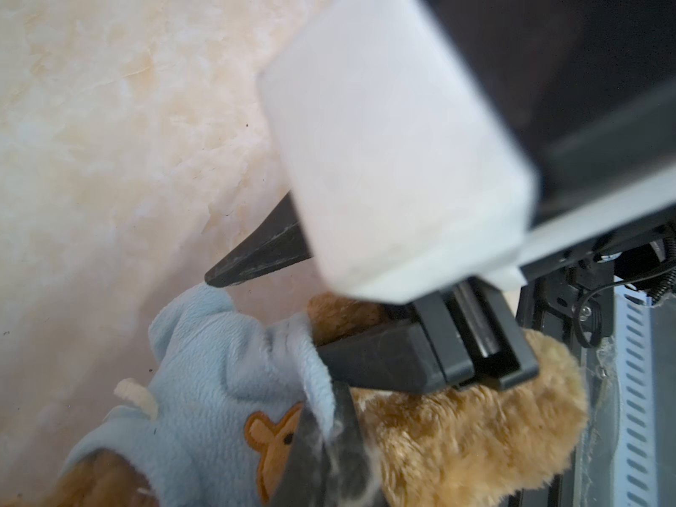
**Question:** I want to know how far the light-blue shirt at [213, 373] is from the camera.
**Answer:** 113 mm

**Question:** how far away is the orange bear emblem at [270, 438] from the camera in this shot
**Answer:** 98 mm

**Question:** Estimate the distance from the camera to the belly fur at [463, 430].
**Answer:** 94 mm

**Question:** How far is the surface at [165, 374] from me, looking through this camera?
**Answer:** 116 mm

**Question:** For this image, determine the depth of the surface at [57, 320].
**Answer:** 194 mm

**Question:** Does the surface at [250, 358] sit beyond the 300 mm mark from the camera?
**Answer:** No

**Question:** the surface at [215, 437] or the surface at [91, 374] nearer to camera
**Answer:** The surface at [215, 437]

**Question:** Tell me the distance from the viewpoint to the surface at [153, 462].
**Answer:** 89 mm

